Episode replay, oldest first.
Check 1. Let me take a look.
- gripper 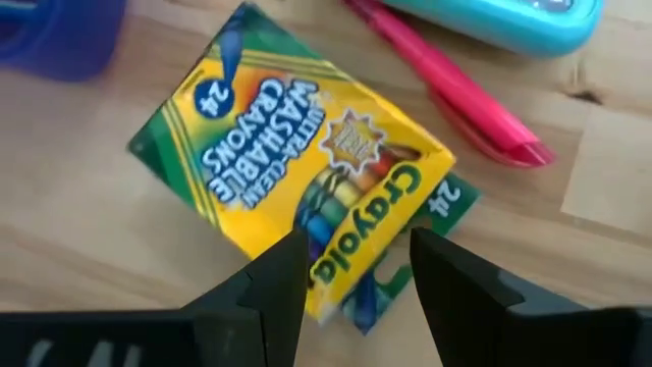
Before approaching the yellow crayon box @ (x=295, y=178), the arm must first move 2 centimetres to the left and 2 centimetres up.
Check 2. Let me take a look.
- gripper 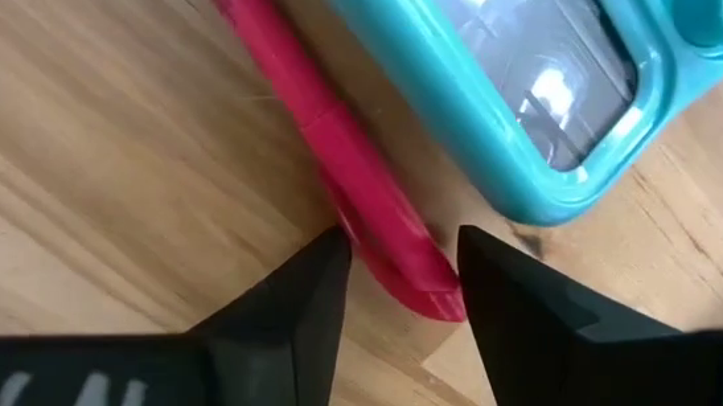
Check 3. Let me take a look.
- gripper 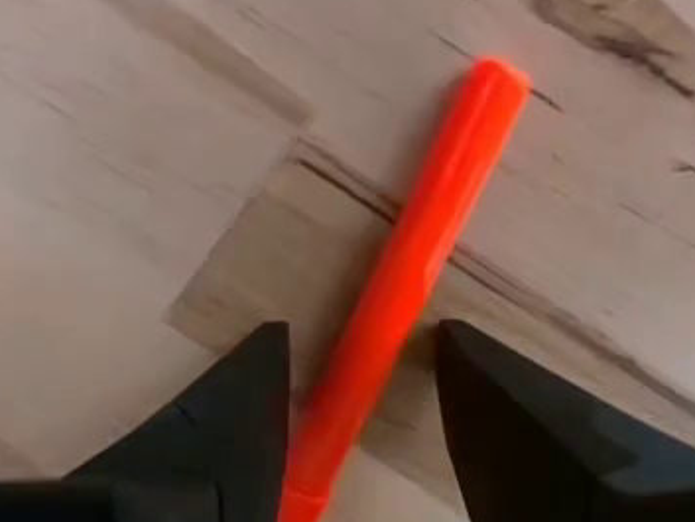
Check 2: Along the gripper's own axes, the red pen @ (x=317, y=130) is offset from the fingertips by 2 centimetres to the left, 3 centimetres up and 1 centimetre back.
